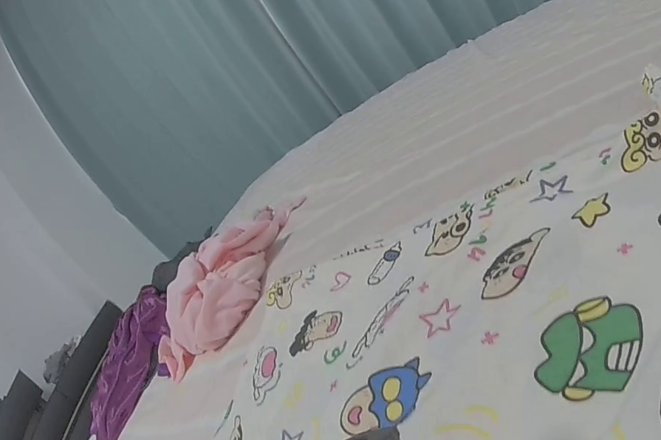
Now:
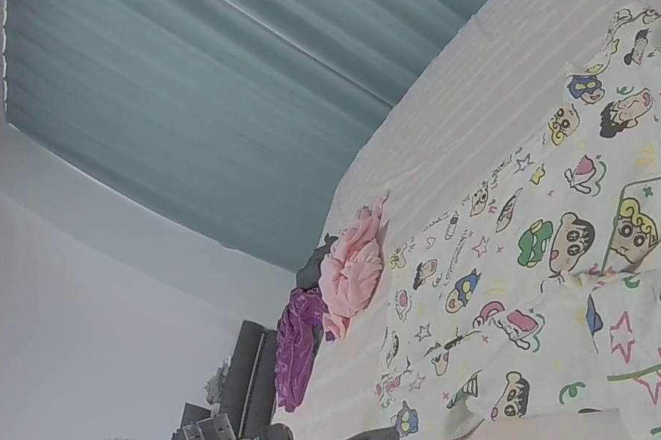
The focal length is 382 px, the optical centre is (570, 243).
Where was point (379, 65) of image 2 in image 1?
[347, 69]
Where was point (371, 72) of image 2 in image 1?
[335, 73]
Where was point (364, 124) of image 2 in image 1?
[308, 126]
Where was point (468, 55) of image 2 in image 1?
[457, 71]
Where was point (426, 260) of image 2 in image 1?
[325, 310]
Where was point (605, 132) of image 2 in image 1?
out of view
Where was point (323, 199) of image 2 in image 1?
[235, 195]
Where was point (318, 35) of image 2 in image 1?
[297, 9]
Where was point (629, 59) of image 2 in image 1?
out of view
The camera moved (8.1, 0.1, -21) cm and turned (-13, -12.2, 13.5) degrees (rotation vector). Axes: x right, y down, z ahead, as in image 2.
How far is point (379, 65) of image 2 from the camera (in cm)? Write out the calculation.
In image 1: (347, 69)
Lens distortion: too large to triangulate
Estimated depth ≈ 150.9 cm
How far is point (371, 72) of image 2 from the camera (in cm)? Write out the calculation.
In image 1: (335, 73)
Lens distortion: too large to triangulate
Estimated depth ≈ 152.4 cm
